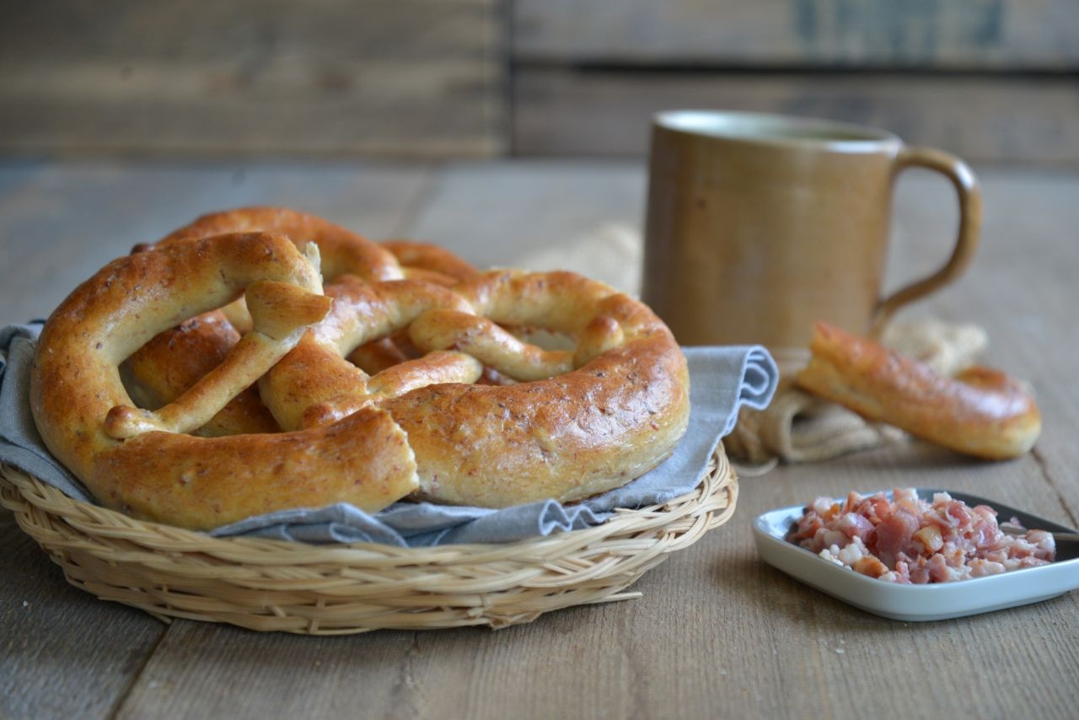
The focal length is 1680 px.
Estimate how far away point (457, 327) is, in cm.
49.9
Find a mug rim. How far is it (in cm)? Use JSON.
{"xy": [779, 122], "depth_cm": 64.6}
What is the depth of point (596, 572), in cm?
45.4
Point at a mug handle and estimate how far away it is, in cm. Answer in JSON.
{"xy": [960, 244], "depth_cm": 59.8}
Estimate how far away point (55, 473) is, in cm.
46.6
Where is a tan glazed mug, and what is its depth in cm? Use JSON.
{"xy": [782, 227], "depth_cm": 58.6}
